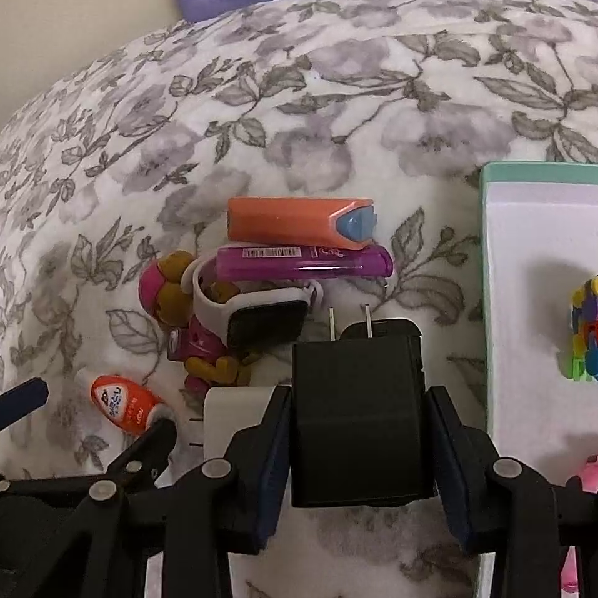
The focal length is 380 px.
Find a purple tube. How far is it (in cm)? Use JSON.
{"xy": [302, 262], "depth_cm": 16.6}
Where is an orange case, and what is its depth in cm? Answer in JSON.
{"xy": [295, 221], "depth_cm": 16.7}
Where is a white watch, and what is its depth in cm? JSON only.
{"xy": [258, 312], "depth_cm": 15.5}
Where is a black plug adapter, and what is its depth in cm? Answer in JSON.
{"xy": [358, 419], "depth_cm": 10.4}
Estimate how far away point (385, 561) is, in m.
0.138
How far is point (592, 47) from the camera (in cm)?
21.6
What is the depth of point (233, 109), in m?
0.249
